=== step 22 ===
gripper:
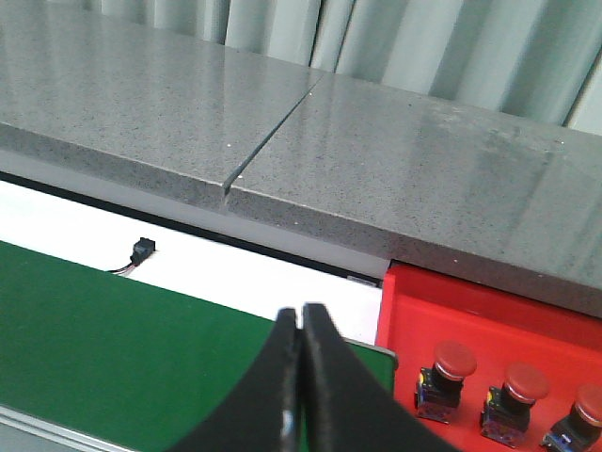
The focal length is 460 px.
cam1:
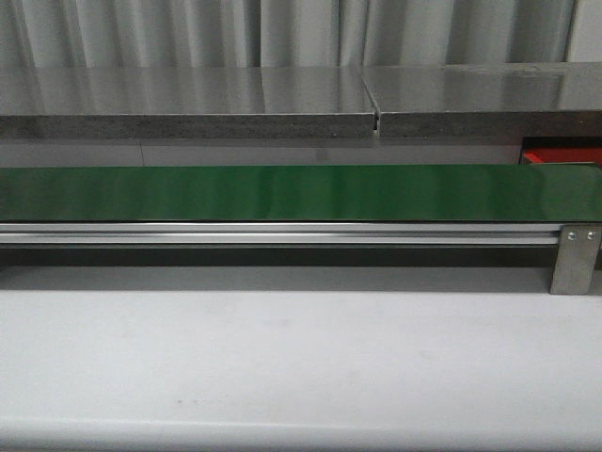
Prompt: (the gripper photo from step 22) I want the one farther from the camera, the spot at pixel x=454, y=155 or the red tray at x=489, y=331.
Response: the spot at pixel x=454, y=155

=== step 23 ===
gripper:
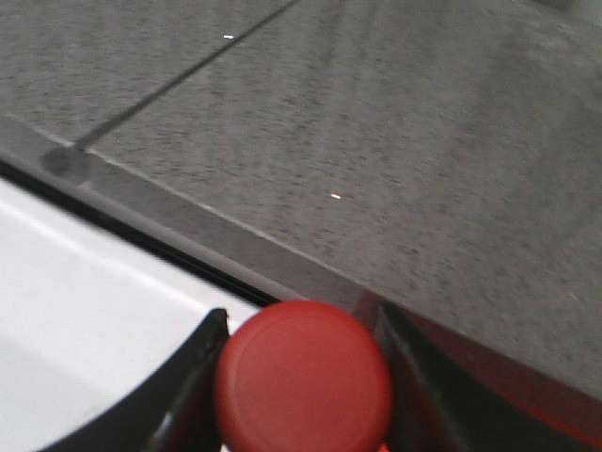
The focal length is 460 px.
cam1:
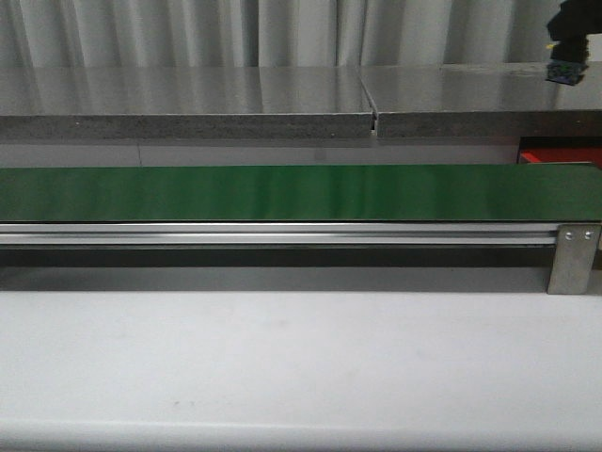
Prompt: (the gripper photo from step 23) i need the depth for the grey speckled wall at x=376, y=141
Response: 15.2 in

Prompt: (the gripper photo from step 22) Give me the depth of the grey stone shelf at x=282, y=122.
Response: 30.6 in

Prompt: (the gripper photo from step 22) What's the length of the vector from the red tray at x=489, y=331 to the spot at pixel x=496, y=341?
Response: 0.6 in

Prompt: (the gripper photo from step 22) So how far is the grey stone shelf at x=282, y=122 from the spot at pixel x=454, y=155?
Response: 11.6 in

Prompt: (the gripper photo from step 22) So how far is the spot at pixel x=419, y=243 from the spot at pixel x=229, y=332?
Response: 10.0 in

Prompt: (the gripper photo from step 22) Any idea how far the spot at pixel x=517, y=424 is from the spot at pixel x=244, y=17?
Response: 39.7 in

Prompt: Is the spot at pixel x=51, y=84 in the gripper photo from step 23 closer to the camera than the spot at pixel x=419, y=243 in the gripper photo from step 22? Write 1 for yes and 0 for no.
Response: 1

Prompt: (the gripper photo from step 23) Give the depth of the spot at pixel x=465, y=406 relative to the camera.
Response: 2.8 in

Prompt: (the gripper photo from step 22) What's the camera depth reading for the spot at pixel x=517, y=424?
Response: 16.6 in

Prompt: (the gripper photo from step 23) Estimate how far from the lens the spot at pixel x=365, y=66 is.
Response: 18.4 in

